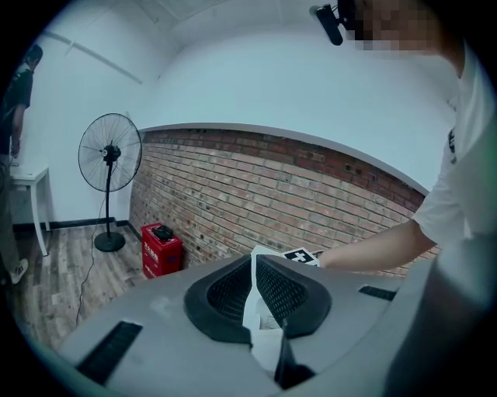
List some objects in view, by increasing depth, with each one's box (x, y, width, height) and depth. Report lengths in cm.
1. red box: [141, 223, 41, 55]; 65.7 cm
2. black object: [151, 225, 22, 16]; 76.3 cm

